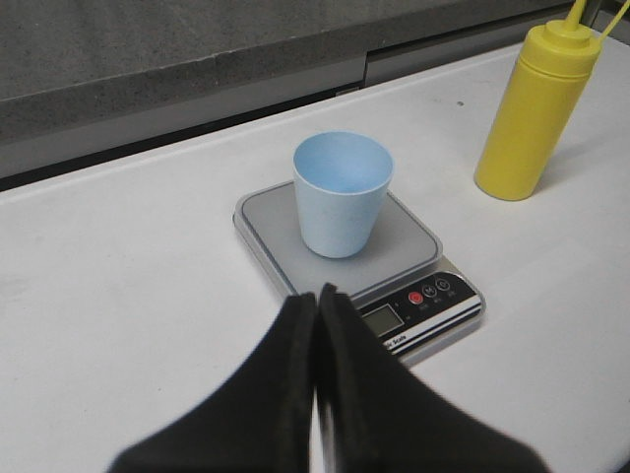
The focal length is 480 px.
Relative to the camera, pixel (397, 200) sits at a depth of 45.2 cm.
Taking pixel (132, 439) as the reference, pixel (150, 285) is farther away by 9.2 cm.
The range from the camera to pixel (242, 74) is 54.7 cm.
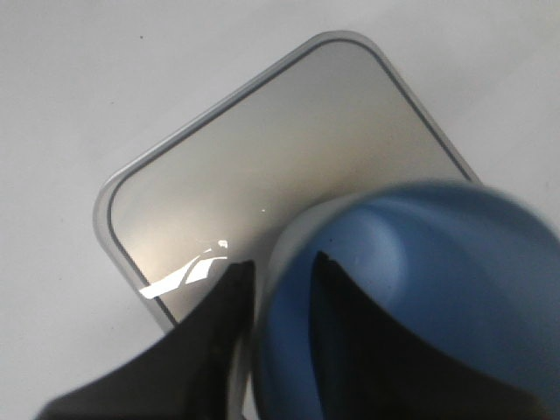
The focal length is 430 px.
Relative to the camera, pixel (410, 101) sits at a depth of 21.1 cm.
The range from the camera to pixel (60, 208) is 21.0 cm.
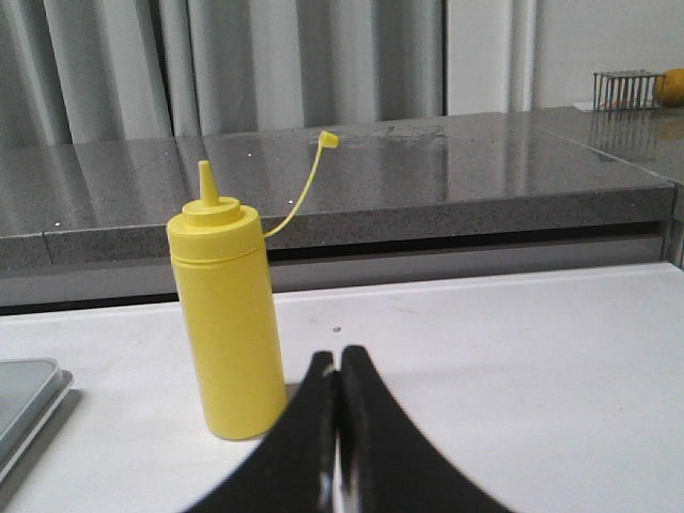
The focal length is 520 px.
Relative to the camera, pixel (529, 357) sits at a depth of 46.6 cm.
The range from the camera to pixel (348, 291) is 60.0 cm.
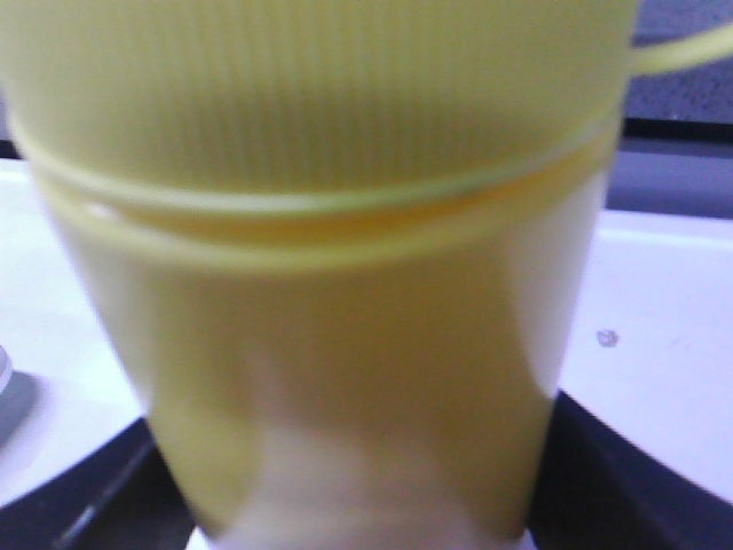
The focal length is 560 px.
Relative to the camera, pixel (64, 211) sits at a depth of 6.3 cm.
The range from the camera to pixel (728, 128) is 27.6 cm.
